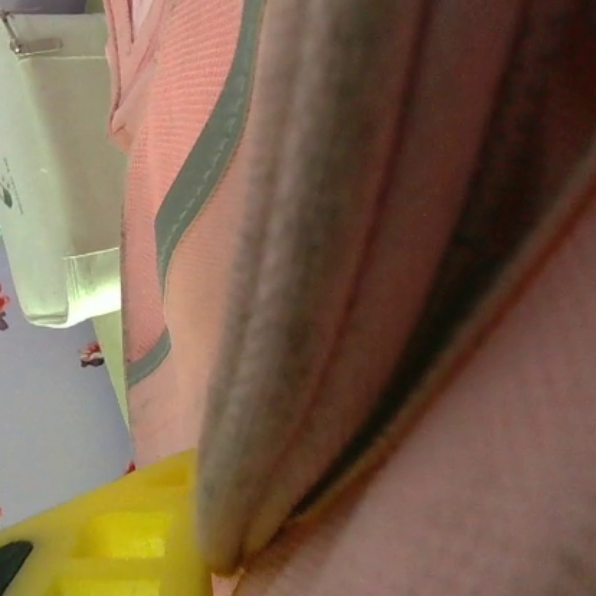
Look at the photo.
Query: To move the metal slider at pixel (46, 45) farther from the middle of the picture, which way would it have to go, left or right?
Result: Left
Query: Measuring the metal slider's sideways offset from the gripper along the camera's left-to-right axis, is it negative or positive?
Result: Negative
